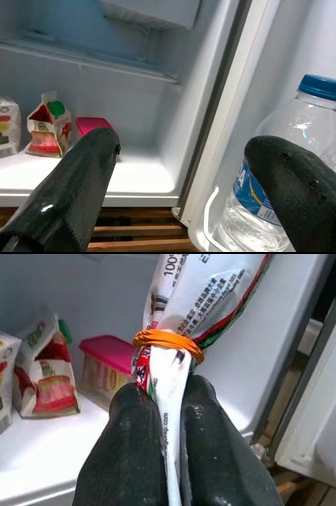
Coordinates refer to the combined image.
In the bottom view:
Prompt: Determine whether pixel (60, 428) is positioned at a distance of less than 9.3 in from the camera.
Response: No.

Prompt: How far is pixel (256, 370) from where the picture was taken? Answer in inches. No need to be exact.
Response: 18 in.

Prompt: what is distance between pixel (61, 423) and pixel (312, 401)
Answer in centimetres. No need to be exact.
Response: 28 cm.

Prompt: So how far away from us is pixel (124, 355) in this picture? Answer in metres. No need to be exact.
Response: 0.42 m.

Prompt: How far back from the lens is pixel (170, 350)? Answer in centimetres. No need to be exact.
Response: 9 cm.

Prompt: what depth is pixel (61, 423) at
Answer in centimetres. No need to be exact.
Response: 38 cm.

